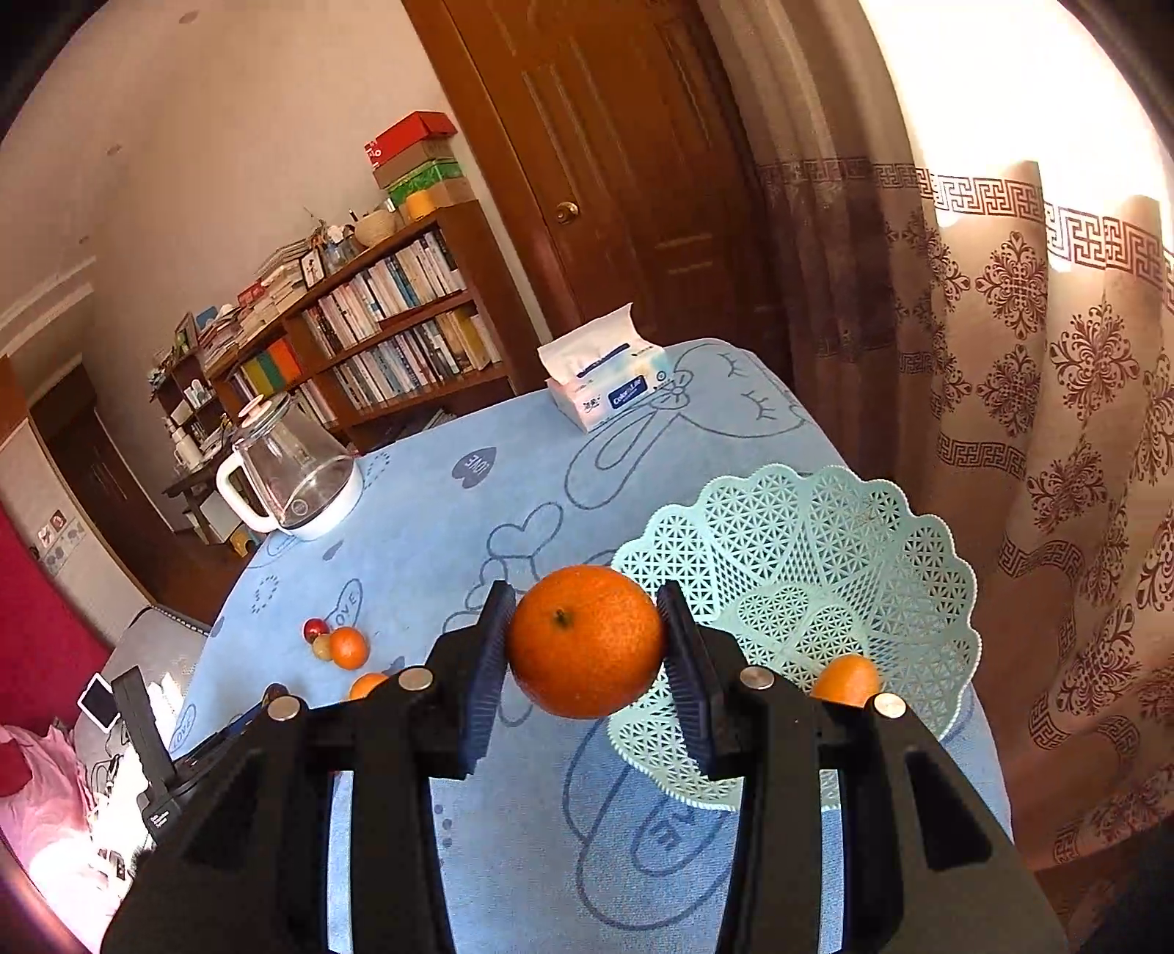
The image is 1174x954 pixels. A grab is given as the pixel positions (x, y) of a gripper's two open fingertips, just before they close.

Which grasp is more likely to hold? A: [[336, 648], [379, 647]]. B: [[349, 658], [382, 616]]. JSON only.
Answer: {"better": "A", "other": "finger_hits_object"}

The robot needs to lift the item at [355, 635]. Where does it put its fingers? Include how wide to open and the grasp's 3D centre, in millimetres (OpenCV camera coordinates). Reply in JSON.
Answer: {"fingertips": [[323, 673], [387, 634]], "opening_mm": 83, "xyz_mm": [-208, 158, 351]}

